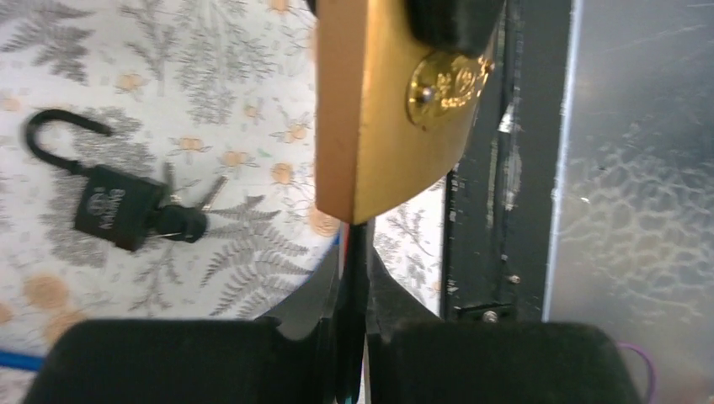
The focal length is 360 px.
Input: Give me the depth of the spot at pixel (x=182, y=113).
Output: ~28.7 centimetres
Input: At what distance from the camera does the brass padlock at (x=387, y=108) appear?
Output: ~5.7 centimetres
Input: Please determine how far apart the round stamped emblem at (x=447, y=80) and the black padlock at (x=114, y=206) are.
Output: ~28.1 centimetres
Input: How far into the scene is the round stamped emblem at (x=447, y=80), counting from the camera?
Output: ~6.6 centimetres
Input: The black padlock at (x=114, y=206) is how far from the camera?
Output: ~26.5 centimetres
Input: Depth of the spot at pixel (x=210, y=120) from the viewer?
Output: ~29.4 centimetres
Input: So which is further, the spot at pixel (x=626, y=216) or the spot at pixel (x=243, y=55)?
Output: the spot at pixel (x=626, y=216)
Input: Compare the depth of the spot at pixel (x=163, y=298) and the spot at pixel (x=140, y=209); which is closer to the camera?
Output: the spot at pixel (x=140, y=209)
